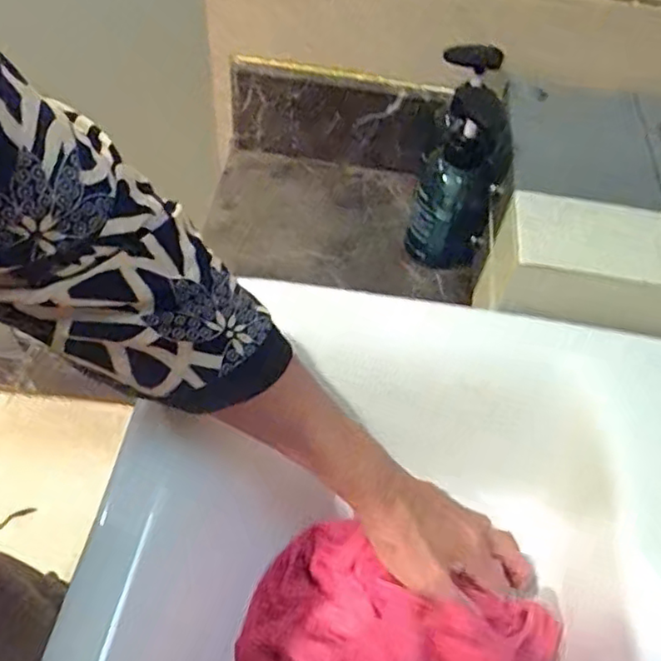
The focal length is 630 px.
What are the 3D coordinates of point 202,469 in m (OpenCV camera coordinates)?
(-0.080, 0.086, 0.390)

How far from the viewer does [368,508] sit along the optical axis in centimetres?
35.9

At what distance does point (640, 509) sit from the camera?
413 millimetres

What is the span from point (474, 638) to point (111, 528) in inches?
8.61

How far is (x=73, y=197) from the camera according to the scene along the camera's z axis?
26.2cm

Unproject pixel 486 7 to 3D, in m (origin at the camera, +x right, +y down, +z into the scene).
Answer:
(0.145, -0.301, 0.583)

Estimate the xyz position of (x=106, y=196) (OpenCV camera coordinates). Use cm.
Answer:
(-9.9, -5.9, 27.8)

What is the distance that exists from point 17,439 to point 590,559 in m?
1.16

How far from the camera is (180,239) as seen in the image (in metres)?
0.31

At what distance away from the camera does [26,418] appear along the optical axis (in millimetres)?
1293

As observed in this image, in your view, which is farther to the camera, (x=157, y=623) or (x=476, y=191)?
(x=476, y=191)

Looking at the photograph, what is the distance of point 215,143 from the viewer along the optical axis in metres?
0.71

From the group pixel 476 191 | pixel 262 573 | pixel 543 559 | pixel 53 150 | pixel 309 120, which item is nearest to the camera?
pixel 53 150

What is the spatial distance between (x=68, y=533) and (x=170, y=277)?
100.2 cm

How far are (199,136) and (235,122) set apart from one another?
0.05 metres

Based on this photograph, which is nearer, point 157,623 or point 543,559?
point 157,623

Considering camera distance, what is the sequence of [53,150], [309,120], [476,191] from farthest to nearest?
1. [309,120]
2. [476,191]
3. [53,150]

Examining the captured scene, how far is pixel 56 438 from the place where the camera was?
4.171ft

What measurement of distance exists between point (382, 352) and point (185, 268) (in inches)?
8.14

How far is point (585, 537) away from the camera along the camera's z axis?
17.05 inches

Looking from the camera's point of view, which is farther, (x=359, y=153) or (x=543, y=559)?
(x=359, y=153)

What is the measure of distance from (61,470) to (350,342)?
0.96m

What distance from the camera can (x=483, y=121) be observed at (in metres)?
0.50
